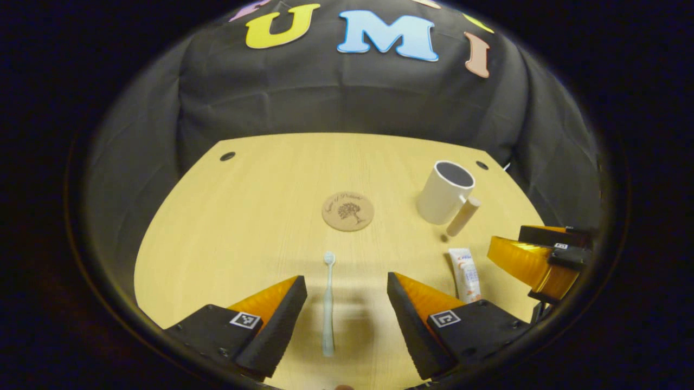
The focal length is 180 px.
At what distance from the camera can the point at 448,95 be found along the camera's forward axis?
56.4 centimetres

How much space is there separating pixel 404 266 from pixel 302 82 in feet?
2.63

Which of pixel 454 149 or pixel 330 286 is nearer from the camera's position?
pixel 330 286

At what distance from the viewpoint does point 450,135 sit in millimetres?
716

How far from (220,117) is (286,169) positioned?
0.66m

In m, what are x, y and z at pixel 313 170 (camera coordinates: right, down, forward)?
(-0.087, -0.084, 0.434)

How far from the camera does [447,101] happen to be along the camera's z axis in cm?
59.0

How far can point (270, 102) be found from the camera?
0.61 meters

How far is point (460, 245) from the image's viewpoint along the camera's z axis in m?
0.28

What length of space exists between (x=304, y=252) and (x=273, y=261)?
0.06 metres

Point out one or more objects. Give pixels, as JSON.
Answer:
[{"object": "pale slim toothbrush", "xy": [328, 303]}]

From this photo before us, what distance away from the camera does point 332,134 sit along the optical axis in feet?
2.02

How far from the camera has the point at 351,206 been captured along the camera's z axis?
347 mm

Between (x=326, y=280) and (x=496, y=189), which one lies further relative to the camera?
(x=496, y=189)

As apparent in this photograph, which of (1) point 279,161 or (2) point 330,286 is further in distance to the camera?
(1) point 279,161

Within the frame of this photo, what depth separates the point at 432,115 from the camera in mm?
661

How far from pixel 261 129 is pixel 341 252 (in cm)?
77.0

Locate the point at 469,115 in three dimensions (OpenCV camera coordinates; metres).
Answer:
(0.601, -0.469, 0.596)
